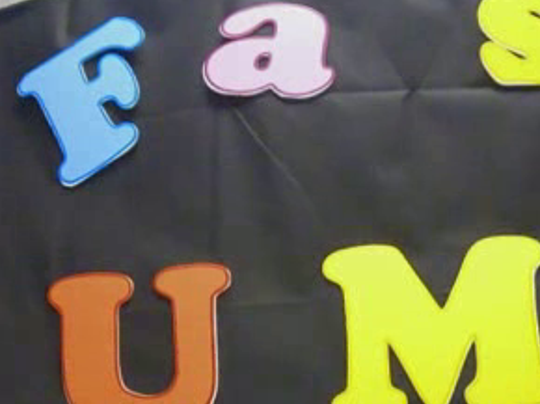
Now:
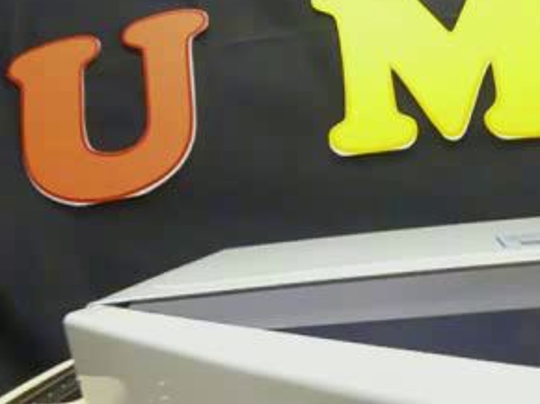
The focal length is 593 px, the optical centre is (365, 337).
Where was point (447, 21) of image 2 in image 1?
[440, 296]
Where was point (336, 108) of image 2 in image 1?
[339, 378]
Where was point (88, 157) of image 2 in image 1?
[123, 395]
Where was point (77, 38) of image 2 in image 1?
[112, 274]
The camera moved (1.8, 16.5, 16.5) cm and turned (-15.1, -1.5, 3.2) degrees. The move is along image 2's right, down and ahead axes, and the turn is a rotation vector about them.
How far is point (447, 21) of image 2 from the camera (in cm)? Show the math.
Same point in image 1: (440, 296)
Lens distortion: too large to triangulate
Depth by eye ≈ 69.0 cm
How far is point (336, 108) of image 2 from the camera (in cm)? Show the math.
Same point in image 1: (339, 378)
Lens distortion: too large to triangulate
Depth by eye ≈ 71.5 cm
